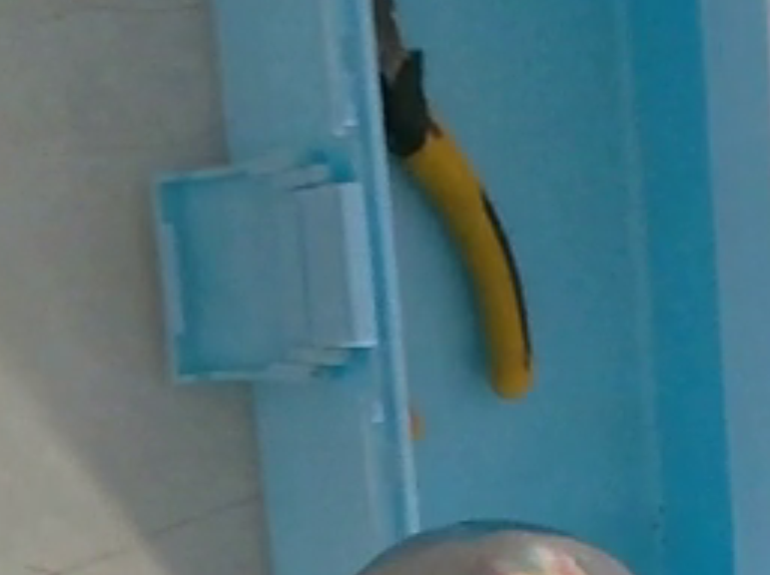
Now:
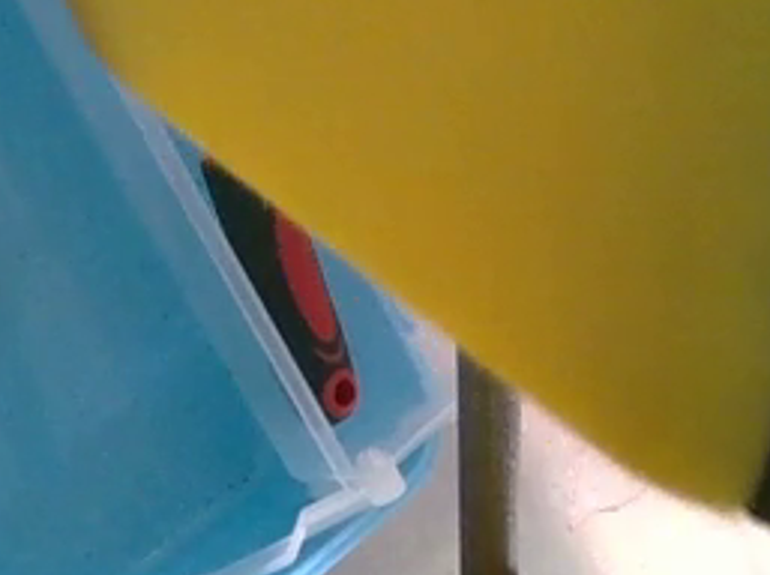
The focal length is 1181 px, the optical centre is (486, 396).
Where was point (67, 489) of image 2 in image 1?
out of view
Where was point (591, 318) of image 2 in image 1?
out of view
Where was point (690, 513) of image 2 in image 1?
out of view
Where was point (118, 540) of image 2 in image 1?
out of view
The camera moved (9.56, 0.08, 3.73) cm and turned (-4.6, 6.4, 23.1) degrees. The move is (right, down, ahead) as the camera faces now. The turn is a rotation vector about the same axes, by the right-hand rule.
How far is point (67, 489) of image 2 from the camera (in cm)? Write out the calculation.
In image 1: out of view, so can't triangulate
Depth by eye ≈ 31.2 cm
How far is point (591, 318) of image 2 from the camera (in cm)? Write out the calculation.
In image 1: out of view, so can't triangulate
Depth by eye ≈ 4.1 cm
